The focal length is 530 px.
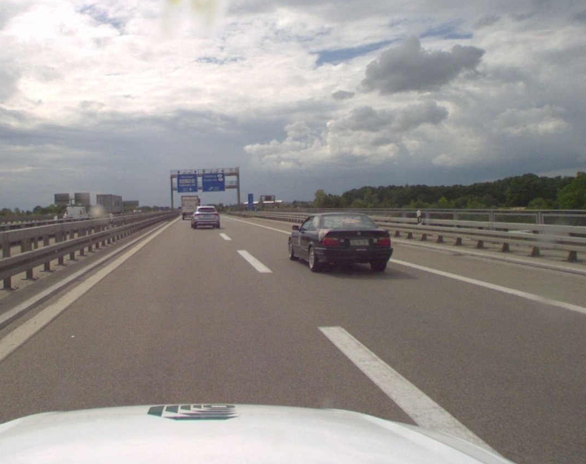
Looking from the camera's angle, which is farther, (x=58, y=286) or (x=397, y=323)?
(x=58, y=286)

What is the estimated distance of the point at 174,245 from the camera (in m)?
20.2

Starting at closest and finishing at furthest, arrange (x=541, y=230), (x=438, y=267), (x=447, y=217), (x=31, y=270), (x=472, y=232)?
(x=31, y=270)
(x=438, y=267)
(x=541, y=230)
(x=472, y=232)
(x=447, y=217)

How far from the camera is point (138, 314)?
7243 mm

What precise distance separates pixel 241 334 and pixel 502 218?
564 inches

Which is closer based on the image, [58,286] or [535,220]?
[58,286]

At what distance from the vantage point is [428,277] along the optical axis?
455 inches

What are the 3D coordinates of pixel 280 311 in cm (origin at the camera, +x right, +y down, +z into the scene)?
(-24, 109, 770)

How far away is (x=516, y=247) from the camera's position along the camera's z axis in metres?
17.3

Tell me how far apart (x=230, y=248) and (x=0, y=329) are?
12.8 meters

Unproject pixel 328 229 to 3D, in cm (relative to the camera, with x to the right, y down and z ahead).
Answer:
(64, -6, 1168)

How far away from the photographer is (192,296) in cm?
883

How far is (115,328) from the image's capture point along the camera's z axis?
650 centimetres

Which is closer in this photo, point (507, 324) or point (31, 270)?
point (507, 324)

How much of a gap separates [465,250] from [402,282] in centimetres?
721

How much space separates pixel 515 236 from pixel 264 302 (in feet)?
32.1

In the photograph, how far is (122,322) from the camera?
6.72 metres

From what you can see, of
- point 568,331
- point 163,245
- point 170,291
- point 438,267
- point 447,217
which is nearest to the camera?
point 568,331

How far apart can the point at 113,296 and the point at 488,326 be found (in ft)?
18.2

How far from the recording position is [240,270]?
1236 cm

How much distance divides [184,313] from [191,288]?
222 cm

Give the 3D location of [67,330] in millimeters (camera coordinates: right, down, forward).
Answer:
(-2809, 1218, 6259)

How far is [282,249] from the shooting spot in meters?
18.1
